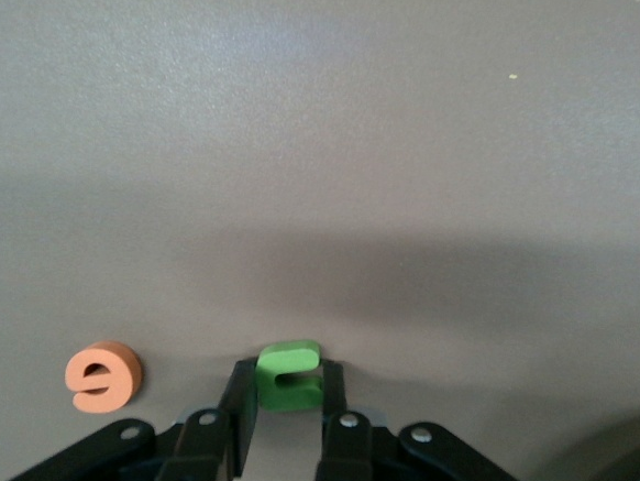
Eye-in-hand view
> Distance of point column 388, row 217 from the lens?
0.150 meters
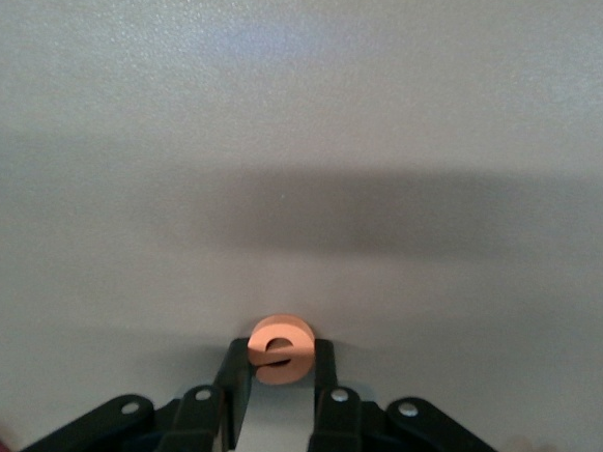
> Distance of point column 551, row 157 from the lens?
0.136 meters
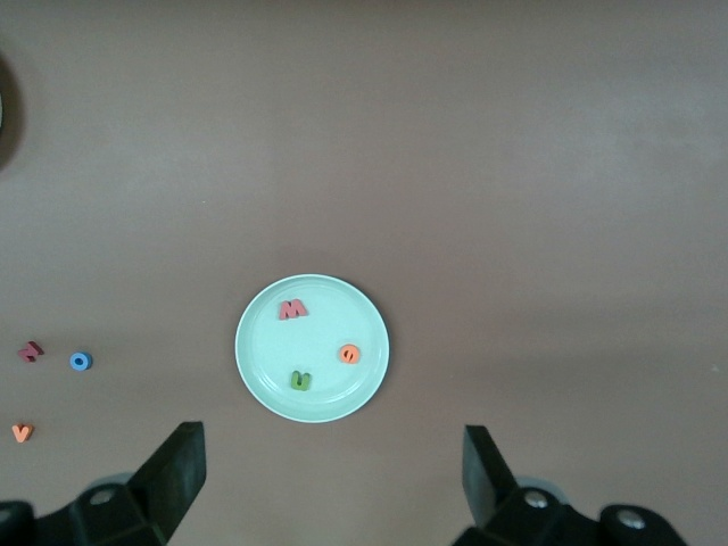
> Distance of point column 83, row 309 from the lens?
0.591 meters
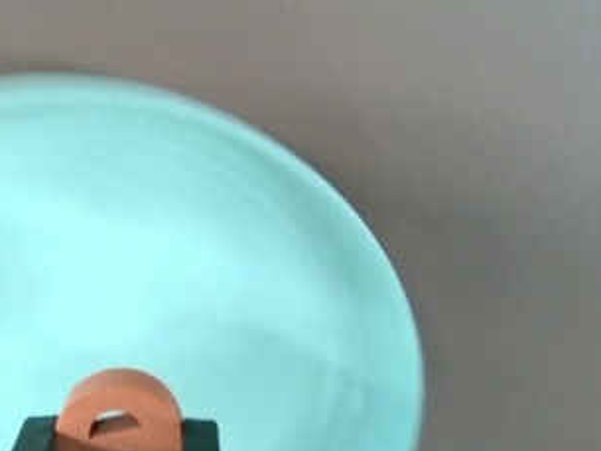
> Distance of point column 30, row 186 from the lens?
0.200 meters
